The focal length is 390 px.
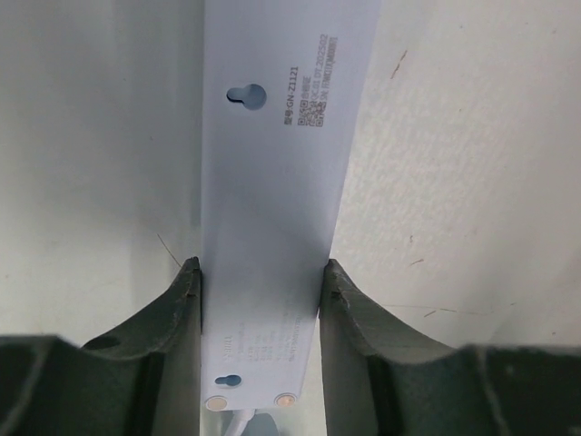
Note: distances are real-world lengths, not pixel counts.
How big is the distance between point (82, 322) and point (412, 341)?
153mm

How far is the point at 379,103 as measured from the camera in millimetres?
140

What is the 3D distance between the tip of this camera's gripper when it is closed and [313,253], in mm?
28

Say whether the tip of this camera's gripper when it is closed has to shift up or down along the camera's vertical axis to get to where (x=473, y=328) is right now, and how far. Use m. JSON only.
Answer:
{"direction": "down", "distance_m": 0.041}

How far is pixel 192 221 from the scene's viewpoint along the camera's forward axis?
0.500 ft

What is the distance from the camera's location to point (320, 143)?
109mm

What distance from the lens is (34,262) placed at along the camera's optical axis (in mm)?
151

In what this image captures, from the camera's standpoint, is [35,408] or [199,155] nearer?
[35,408]

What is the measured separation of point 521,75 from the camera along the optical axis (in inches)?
5.63

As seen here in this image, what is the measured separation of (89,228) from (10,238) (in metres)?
0.030

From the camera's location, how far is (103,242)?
5.94 inches

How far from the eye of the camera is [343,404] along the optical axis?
0.084m

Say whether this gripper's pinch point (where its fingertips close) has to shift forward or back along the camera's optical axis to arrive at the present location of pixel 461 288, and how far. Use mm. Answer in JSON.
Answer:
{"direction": "forward", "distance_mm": 48}

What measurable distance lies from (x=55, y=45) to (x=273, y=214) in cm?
8.3

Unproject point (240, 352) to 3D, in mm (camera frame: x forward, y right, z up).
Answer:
(144, -19, -50)

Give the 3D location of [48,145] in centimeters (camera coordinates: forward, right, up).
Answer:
(12.8, -8.2, 2.4)

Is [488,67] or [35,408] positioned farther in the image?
[488,67]

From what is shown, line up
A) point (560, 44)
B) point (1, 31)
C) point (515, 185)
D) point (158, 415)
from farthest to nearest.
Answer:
1. point (515, 185)
2. point (560, 44)
3. point (1, 31)
4. point (158, 415)

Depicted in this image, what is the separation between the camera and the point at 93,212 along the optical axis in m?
0.144

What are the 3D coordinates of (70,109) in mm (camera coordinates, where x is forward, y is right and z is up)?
(123, -72, 35)

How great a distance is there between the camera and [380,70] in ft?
0.438

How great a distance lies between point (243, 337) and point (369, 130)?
3.47 inches

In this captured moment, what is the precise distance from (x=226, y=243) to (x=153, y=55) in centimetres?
6.3

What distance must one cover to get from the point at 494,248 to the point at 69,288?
191 mm

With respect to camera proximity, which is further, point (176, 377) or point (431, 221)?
point (431, 221)

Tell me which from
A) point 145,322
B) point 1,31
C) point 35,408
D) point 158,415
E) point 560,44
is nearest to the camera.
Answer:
point 35,408

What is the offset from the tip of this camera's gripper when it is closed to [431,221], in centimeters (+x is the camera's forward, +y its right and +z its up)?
(2.2, 6.9, 1.8)
